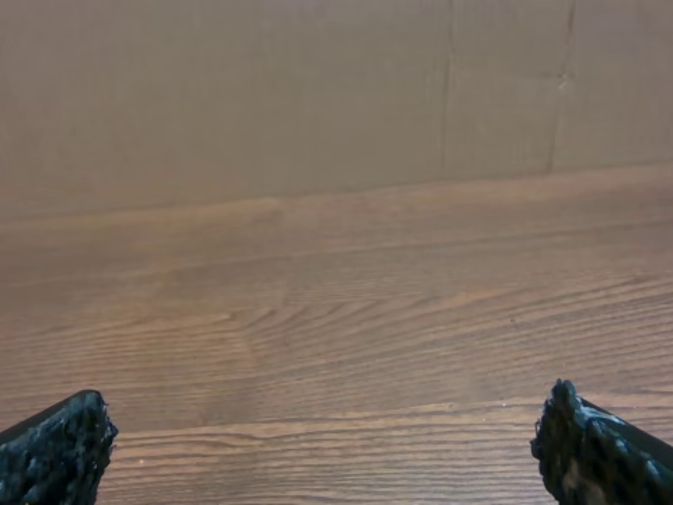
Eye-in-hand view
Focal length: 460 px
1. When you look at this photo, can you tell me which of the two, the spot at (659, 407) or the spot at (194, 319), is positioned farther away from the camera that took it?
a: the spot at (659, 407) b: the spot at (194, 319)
b
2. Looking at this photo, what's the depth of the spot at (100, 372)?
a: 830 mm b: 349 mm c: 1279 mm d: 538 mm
b
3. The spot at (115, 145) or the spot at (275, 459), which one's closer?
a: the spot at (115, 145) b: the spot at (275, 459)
b
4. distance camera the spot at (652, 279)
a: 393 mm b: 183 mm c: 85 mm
a
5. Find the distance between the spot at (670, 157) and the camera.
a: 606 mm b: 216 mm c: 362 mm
a
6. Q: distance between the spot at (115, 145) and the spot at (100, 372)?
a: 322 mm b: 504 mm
a
